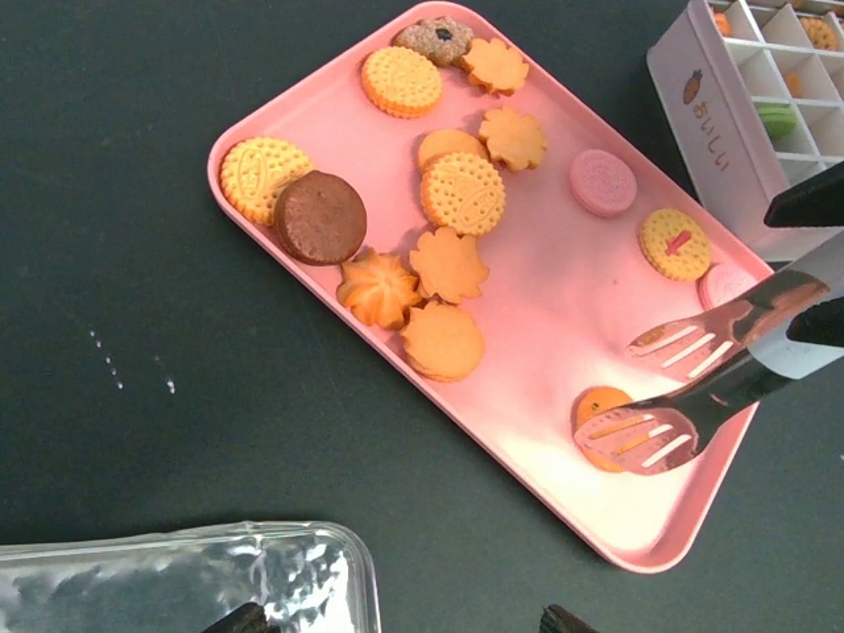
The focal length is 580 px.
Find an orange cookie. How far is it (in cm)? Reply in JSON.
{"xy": [495, 62], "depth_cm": 35.2}
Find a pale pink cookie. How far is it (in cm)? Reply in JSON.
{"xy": [603, 181], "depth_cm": 35.1}
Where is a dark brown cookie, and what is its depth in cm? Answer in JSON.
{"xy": [319, 207], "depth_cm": 26.8}
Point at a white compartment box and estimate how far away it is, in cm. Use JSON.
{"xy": [719, 75], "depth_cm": 36.3}
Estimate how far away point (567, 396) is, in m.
0.30
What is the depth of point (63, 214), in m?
0.26
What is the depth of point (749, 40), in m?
0.39
